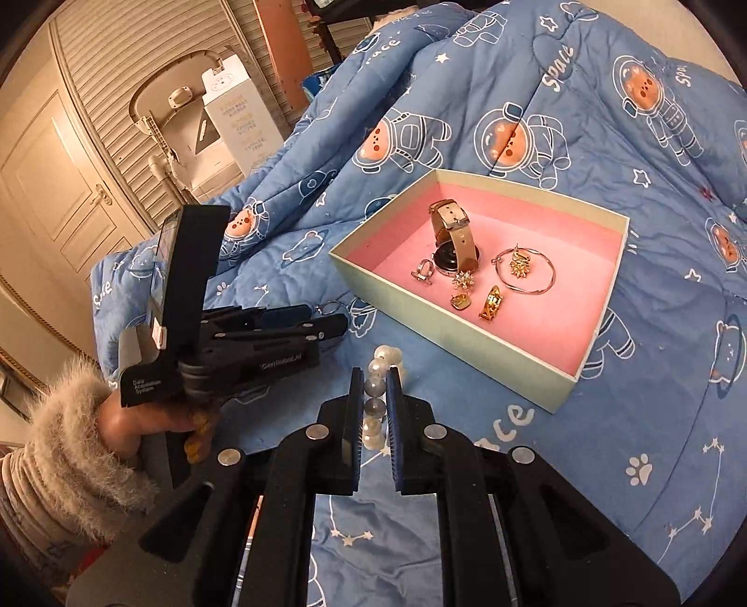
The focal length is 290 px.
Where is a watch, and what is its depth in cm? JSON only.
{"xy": [449, 220], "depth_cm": 19.8}
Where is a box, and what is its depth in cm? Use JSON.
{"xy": [237, 110], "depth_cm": 44.4}
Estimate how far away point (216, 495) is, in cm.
4.9
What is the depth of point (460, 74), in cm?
21.3
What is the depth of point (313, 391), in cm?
20.7
